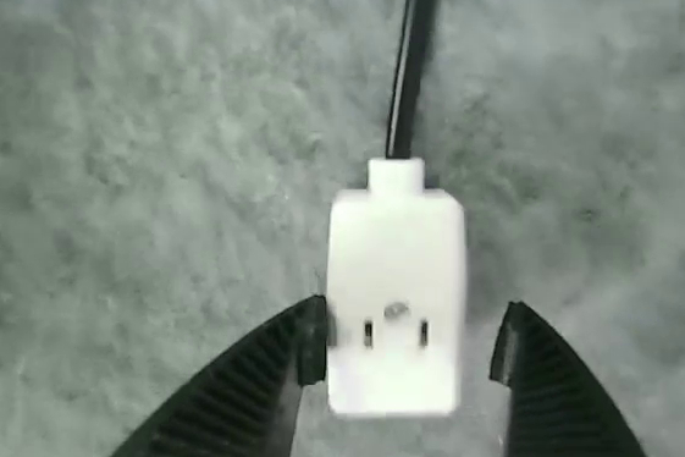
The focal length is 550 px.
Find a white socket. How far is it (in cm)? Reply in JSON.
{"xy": [397, 266], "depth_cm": 11.6}
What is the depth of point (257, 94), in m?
0.117
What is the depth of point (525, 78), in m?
0.113
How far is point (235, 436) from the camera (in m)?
0.087
